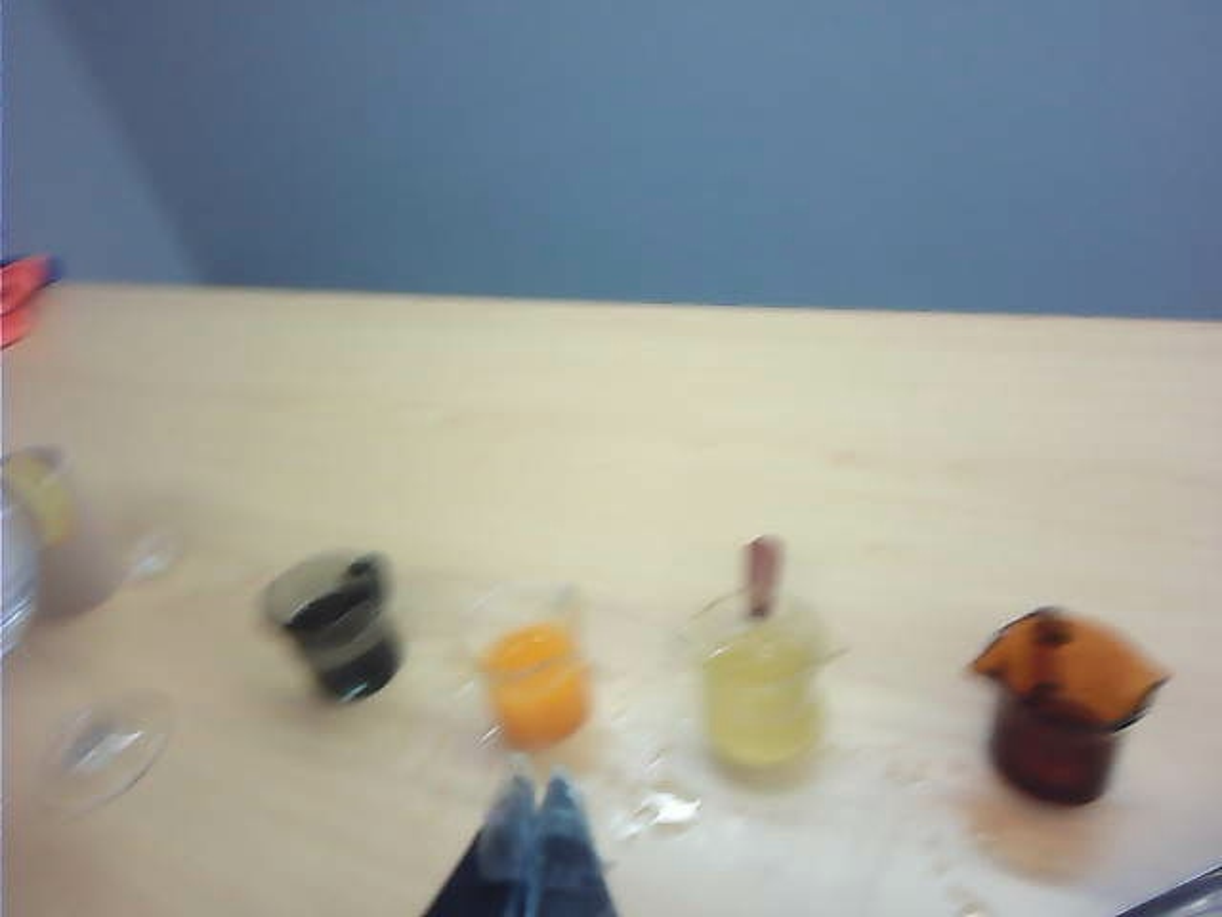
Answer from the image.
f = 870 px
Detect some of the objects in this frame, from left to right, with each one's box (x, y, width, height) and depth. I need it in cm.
1. red object: [0, 256, 57, 92], 103.6 cm
2. dark tinted glass cup: [263, 552, 140, 149], 46.4 cm
3. glass of orange juice: [468, 585, 124, 166], 41.6 cm
4. glass of yellow liquid: [693, 590, 138, 178], 39.1 cm
5. red object: [747, 537, 36, 80], 44.6 cm
6. brown glass cup: [989, 690, 145, 114], 34.7 cm

